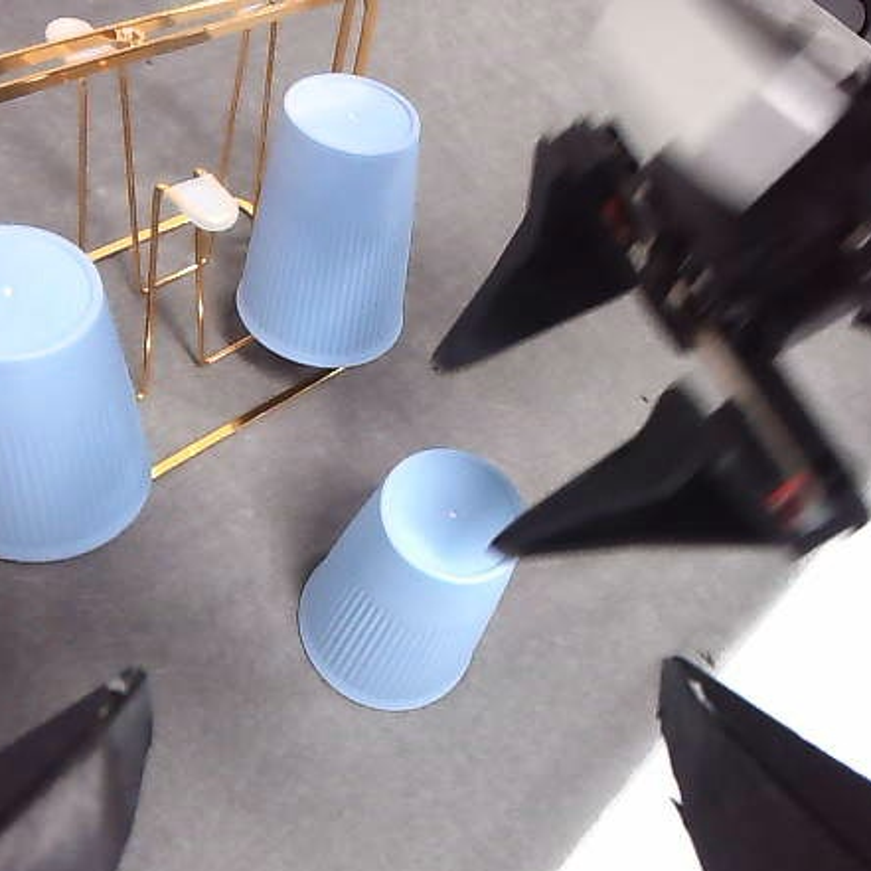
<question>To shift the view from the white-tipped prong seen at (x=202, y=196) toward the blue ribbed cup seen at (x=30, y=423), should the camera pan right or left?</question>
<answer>left</answer>
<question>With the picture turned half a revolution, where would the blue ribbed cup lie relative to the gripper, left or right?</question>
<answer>right</answer>
